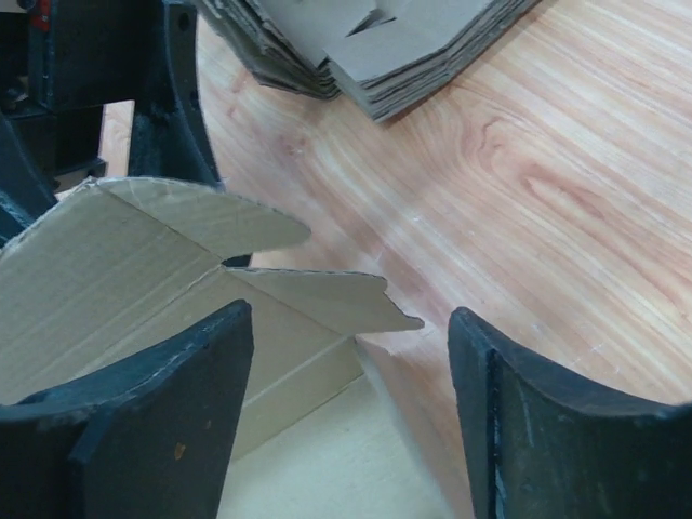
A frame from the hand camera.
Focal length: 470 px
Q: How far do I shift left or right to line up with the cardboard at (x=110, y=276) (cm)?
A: left 7
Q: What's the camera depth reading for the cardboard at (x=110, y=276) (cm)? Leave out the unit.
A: 14
